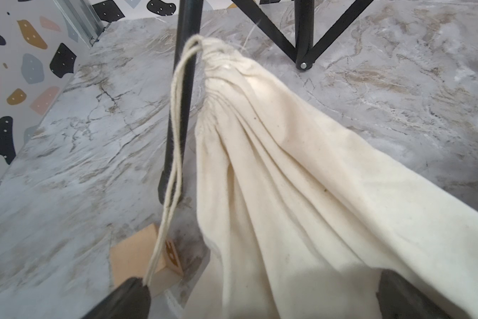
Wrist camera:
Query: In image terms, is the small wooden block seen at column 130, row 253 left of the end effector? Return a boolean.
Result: True
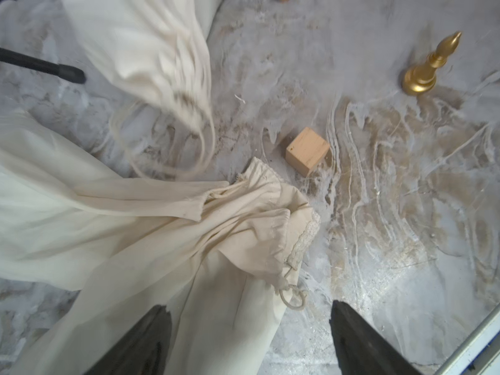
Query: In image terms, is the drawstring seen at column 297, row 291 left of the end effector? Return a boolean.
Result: False
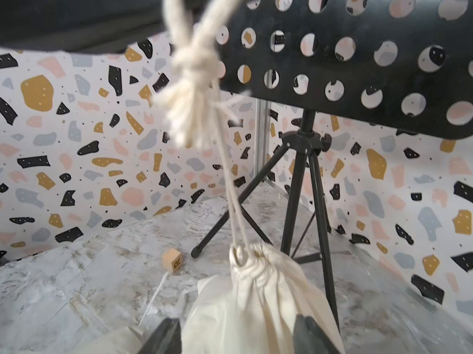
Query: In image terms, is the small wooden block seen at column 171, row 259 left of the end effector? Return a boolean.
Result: True
